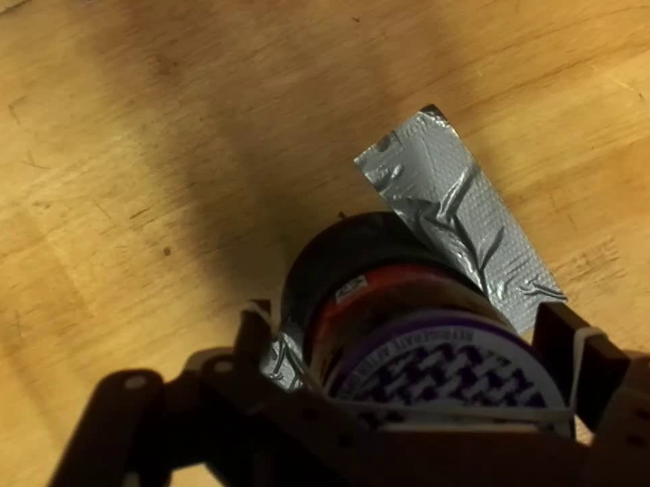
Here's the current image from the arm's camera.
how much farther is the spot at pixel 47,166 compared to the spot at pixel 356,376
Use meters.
0.118

